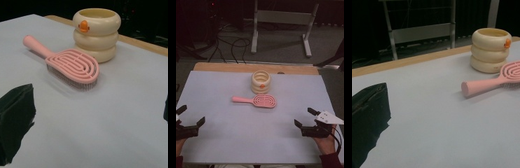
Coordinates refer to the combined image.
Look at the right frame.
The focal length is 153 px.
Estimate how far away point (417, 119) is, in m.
0.276
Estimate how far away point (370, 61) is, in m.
1.810
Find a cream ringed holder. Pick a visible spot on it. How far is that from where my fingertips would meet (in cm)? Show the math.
Where the fingertips would meet: at (462, 94), depth ≈ 11.4 cm
Cream ringed holder: at (490, 50), depth ≈ 37.4 cm
Ahead = object depth − fingertip depth = 37.4 − 11.4 = 26.0 cm
Right of the fingertips ≈ 9.1 cm
Down from the fingertips ≈ -9.2 cm
Straight-line distance = √(ahead² + right² + down²) = √(26.0² + 9.1² + (-9.2)²) = 29.0 cm
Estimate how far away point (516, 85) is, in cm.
36.9
